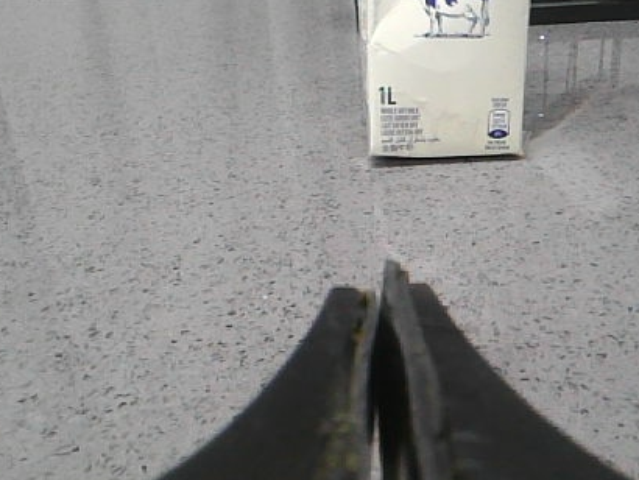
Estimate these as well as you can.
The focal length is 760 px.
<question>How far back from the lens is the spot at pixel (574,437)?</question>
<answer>Roughly 20.5 centimetres.</answer>
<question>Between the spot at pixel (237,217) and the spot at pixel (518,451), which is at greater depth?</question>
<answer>The spot at pixel (237,217).</answer>
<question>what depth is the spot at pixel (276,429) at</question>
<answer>Roughly 7.8 centimetres.</answer>
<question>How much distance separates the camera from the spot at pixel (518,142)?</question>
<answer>Roughly 35.1 centimetres.</answer>
